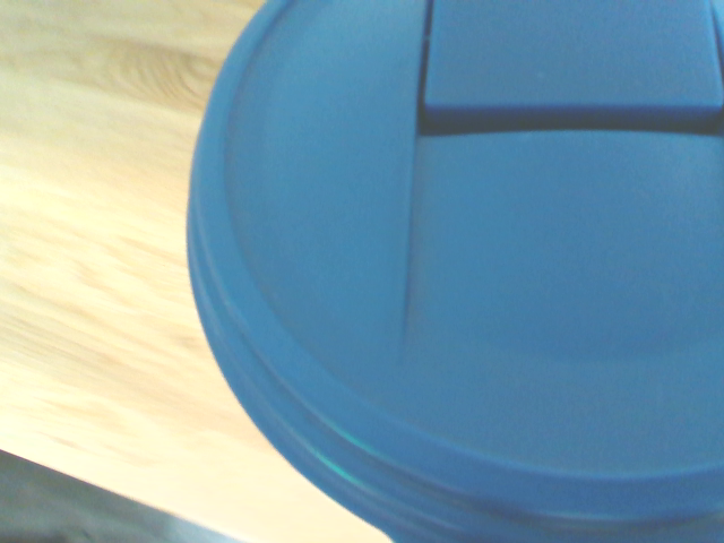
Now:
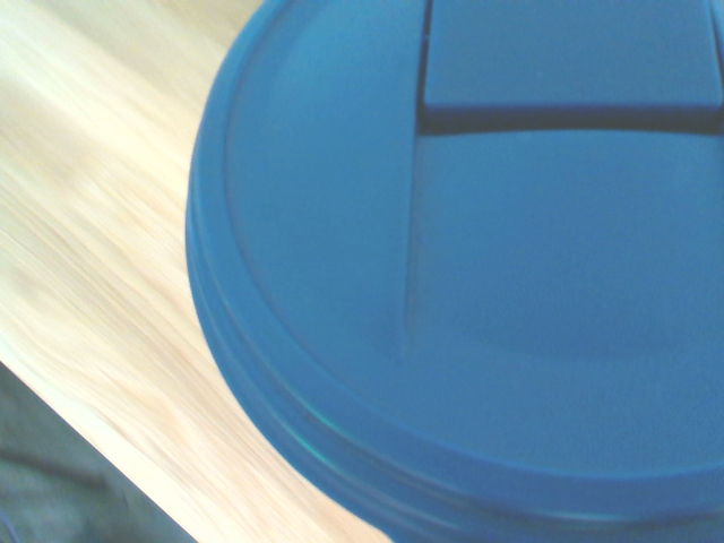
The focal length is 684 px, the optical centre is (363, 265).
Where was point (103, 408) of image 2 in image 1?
[85, 446]
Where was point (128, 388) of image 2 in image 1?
[102, 420]
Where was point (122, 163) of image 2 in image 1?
[21, 222]
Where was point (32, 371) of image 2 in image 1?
[3, 439]
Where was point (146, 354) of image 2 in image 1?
[108, 384]
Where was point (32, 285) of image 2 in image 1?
out of view
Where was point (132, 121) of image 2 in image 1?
[17, 181]
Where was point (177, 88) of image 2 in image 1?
[49, 138]
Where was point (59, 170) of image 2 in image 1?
out of view
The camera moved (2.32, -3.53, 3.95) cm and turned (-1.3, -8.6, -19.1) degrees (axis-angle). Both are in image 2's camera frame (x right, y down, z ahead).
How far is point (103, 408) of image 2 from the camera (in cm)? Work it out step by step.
Match in image 1: (85, 446)
Lens distortion: small
Without the rotation = (85, 446) rotated by (1.3, 8.6, 19.1) degrees = (160, 342)
Parallax in y = 342 − 408 = -66 px
Pixels from centre = 342 − 265 = 77 px
Depth = (focal length × move down − pixels from centre × move ahead) ÷ parallax = (684 × (-3.53) − 77 × 3.95) ÷ (-66) = (-2414.52 − 304.15) ÷ (-66) = -2718.67 ÷ (-66) = 41.2 cm
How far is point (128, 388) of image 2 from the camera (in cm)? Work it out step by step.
Match in image 1: (102, 420)
Lens distortion: small
Without the rotation = (102, 420) rotated by (1.3, 8.6, 19.1) degrees = (182, 324)
Parallax in y = 324 − 388 = -64 px
Pixels from centre = 324 − 265 = 59 px
Depth = (focal length × move down − pixels from centre × move ahead) ÷ parallax = (684 × (-3.53) − 59 × 3.95) ÷ (-64) = (-2414.52 − 233.05) ÷ (-64) = -2647.57 ÷ (-64) = 41.4 cm
